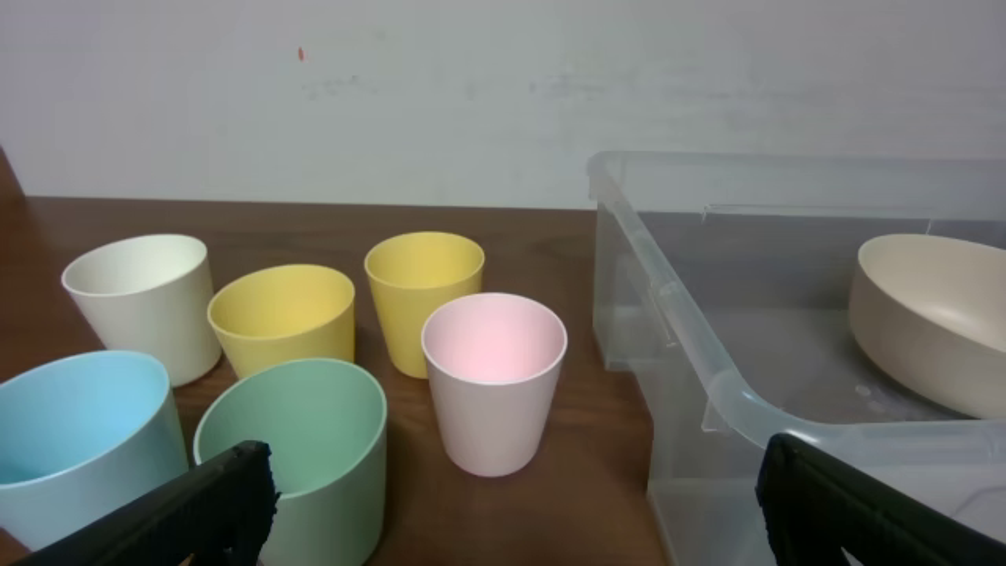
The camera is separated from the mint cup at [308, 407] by 0.253 meters.
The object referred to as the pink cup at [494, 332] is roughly 0.101 meters long.
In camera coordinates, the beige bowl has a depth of 0.297 meters.
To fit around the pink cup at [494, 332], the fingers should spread 0.065 meters.
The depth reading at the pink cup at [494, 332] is 0.304 meters.
